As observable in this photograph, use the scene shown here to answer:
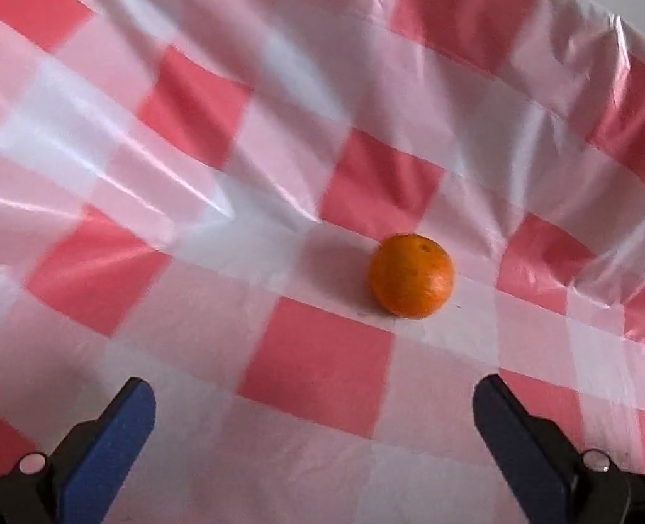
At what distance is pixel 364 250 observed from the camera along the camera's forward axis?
0.21 m

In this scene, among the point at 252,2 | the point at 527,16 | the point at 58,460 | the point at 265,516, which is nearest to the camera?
the point at 58,460

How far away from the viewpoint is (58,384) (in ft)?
0.39

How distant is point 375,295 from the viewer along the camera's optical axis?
17.7 centimetres

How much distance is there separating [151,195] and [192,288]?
0.05 meters

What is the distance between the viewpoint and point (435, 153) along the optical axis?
190 mm

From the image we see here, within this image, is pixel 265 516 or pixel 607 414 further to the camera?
pixel 607 414

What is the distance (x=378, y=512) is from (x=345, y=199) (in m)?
0.15

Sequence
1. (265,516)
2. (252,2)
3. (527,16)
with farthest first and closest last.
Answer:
(252,2), (527,16), (265,516)

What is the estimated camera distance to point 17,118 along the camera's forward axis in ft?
0.39

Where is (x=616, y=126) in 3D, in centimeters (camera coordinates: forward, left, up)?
(14.5, -14.8, 6.9)

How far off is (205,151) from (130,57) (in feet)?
0.22

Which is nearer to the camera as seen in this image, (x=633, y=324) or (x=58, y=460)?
(x=58, y=460)

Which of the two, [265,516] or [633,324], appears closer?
[265,516]

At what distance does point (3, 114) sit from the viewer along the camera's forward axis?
11.3 centimetres

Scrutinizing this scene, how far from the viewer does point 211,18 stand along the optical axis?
16.6 centimetres

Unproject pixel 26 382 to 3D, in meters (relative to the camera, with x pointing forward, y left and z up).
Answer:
(0.115, 0.117, -0.047)

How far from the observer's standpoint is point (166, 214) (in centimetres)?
18.0

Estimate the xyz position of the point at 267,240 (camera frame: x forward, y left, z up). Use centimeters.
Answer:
(19.9, 2.8, 1.1)

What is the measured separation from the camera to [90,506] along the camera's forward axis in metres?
0.06

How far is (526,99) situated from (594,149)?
46mm

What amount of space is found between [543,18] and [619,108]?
59mm

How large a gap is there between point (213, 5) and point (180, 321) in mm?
157
